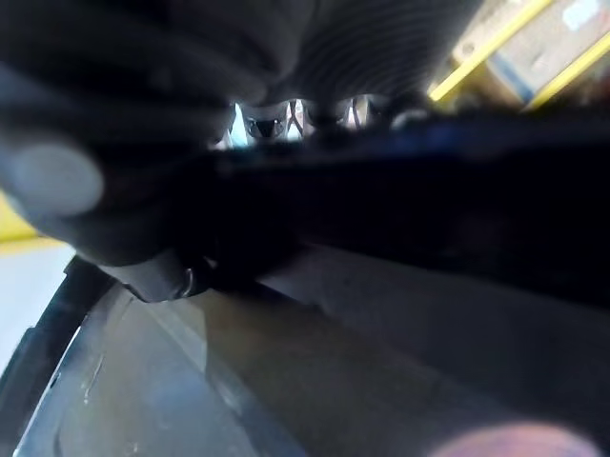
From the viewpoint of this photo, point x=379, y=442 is 8 cm away.
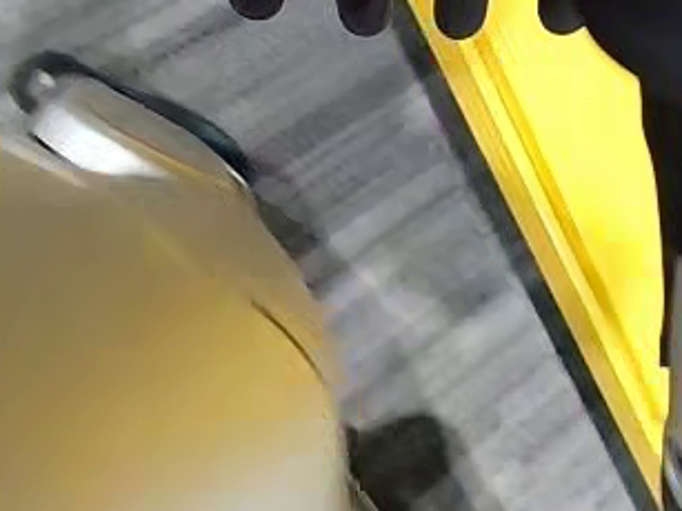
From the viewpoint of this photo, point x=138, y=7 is 59 cm away.
